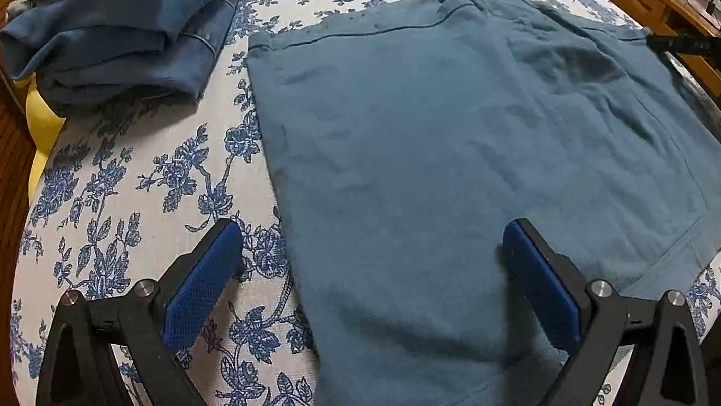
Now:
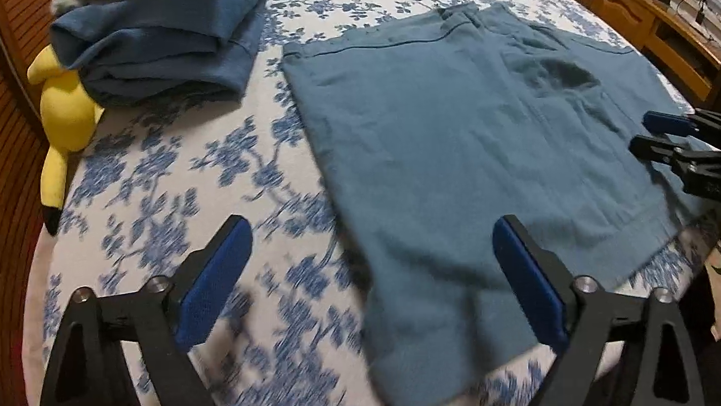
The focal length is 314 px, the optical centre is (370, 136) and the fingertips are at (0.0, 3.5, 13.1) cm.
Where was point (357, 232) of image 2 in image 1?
[310, 283]
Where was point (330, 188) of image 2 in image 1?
[283, 219]
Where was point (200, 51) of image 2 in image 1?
[143, 49]
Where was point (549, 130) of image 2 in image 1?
[567, 135]
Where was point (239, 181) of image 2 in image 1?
[184, 206]
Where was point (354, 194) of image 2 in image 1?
[309, 229]
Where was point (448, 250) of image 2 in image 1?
[429, 309]
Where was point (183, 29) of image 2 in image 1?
[124, 26]
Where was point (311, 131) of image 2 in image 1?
[267, 143]
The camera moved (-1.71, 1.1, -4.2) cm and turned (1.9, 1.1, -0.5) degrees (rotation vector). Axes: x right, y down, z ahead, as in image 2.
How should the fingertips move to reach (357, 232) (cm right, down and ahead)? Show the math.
In image 1: (310, 283)
Lens distortion: too large to triangulate
Estimated depth ≈ 13.9 cm
Right of the camera = (x - centre x) · depth / focal length = (357 - 370) · 13.9 / 314 = -0.6 cm
Down from the camera = (y - centre y) · depth / focal length = (232 - 136) · 13.9 / 314 = 4.2 cm
Offset = (right, down, depth) - fingertips = (-0.6, 4.2, 13.9) - (0.0, 3.5, 13.1) = (-0.6, 0.7, 0.8) cm
Would the fingertips close on that exact spot? maybe
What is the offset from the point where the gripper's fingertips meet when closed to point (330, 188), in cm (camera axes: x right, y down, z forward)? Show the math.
In image 1: (283, 219)
Lens distortion: small
Without the rotation = (283, 219) rotated by (-1.9, -1.1, 0.5) degrees = (275, 230)
Disparity in x = 275 - 330 = -55 px
Pixels from centre = 275 - 370 = -95 px
Depth = (focal length · move right - pixels from centre · move ahead) / disparity = (314 · (-1.71) - (-95) · (-4.2)) / (-55) = (-536.94 - 399) / (-55) = -935.94 / (-55) = 17.0 cm
Right of the camera = (x - centre x) · depth / focal length = (330 - 370) · 17.0 / 314 = -2.2 cm
Down from the camera = (y - centre y) · depth / focal length = (188 - 136) · 17.0 / 314 = 2.8 cm
Offset = (right, down, depth) - fingertips = (-2.2, 2.8, 17.0) - (0.0, 3.5, 13.1) = (-2.2, -0.7, 3.9) cm
Would the fingertips close on that exact spot? no
